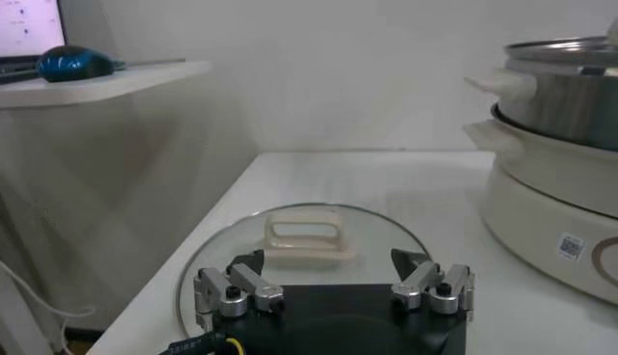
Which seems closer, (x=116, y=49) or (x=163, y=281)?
(x=163, y=281)

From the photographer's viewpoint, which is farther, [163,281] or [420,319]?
[163,281]

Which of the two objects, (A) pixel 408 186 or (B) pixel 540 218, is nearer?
(B) pixel 540 218

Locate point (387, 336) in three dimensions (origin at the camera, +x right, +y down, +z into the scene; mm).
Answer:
(31, 63, 128)

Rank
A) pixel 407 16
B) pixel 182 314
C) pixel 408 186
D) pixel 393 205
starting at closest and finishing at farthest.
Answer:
1. pixel 182 314
2. pixel 393 205
3. pixel 408 186
4. pixel 407 16

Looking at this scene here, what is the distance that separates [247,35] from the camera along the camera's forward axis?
0.638 metres

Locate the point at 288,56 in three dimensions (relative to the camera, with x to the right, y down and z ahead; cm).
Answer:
(-4.9, -25.3, 64.5)

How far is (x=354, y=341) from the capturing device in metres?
0.125

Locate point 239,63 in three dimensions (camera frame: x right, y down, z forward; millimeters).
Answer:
(-151, -246, 663)

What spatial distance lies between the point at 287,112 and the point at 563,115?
0.510 metres

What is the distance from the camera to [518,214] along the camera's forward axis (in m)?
0.333

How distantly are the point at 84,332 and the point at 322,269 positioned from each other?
1159mm

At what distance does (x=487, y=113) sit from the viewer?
0.637 m

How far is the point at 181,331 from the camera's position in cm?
28.9

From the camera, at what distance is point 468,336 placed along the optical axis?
0.270 metres

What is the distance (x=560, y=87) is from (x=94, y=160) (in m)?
0.942

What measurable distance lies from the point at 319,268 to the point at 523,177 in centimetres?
23.5

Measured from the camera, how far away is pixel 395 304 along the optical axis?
15.0 centimetres

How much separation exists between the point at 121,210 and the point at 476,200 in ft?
2.835

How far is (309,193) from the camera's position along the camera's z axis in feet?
1.743

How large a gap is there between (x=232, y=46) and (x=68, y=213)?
2.253 ft

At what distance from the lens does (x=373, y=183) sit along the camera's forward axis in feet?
1.816

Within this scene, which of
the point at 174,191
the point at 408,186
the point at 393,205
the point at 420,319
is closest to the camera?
the point at 420,319
